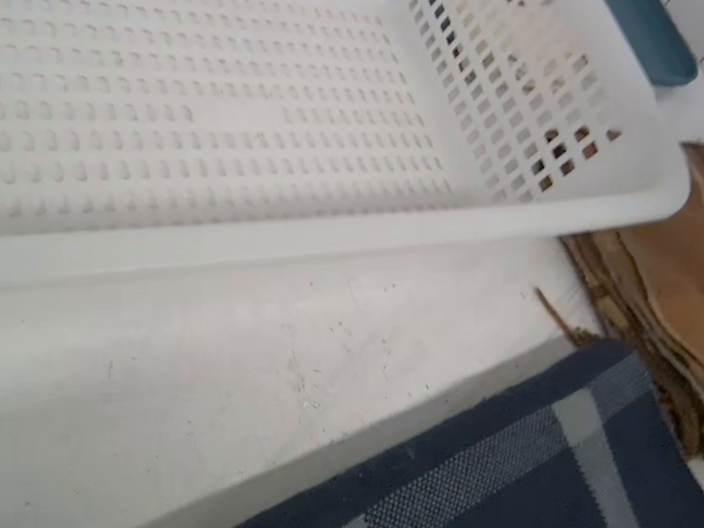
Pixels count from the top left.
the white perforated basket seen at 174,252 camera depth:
15 cm.
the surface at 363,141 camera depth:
36 cm.
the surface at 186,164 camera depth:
28 cm.
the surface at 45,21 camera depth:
28 cm.
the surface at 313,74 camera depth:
36 cm.
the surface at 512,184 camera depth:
36 cm.
